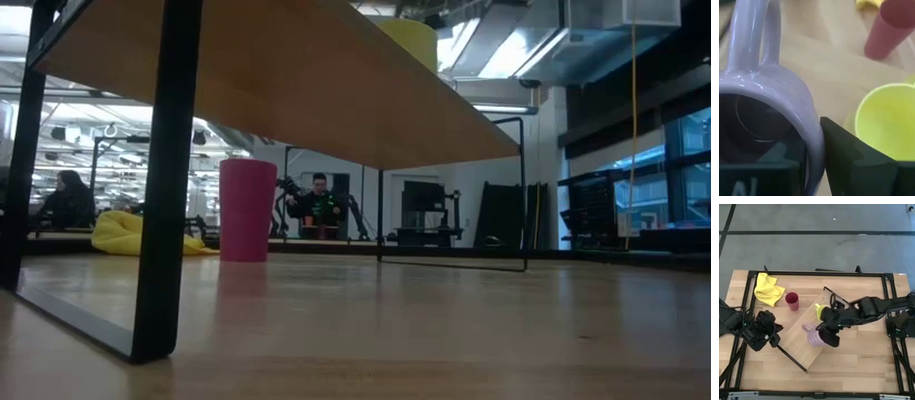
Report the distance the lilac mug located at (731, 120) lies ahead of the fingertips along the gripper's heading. The lilac mug located at (731, 120) lies ahead of the gripper tips, along the gripper axis, by 1.7 centimetres.
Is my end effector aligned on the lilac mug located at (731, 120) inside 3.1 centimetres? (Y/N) N
